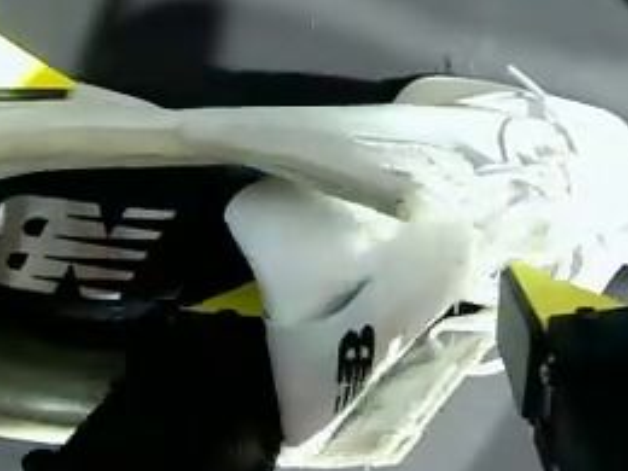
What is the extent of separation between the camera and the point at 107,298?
14.2 cm

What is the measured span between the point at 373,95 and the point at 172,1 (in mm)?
87

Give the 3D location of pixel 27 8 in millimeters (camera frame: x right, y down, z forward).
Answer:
(-105, -69, 148)

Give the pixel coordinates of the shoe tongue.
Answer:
(351, 361)

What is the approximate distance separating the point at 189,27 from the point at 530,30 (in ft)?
0.526

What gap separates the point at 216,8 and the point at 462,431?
236mm

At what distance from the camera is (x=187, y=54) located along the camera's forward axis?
0.562ft

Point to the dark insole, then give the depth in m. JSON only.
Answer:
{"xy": [71, 237], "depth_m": 0.135}

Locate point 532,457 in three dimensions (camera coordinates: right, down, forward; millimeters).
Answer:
(127, 152, 287)

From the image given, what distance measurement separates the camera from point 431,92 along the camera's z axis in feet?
0.614

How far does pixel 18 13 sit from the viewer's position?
0.148 m

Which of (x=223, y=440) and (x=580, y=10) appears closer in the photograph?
(x=223, y=440)

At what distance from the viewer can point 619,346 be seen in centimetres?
7.8

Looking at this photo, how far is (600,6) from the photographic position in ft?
0.754

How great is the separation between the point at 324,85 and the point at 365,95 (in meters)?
0.018

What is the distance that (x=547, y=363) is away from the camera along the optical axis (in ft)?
0.280

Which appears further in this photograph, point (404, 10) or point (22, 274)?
point (404, 10)

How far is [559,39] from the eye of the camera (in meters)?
0.224

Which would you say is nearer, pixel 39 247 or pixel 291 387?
pixel 291 387
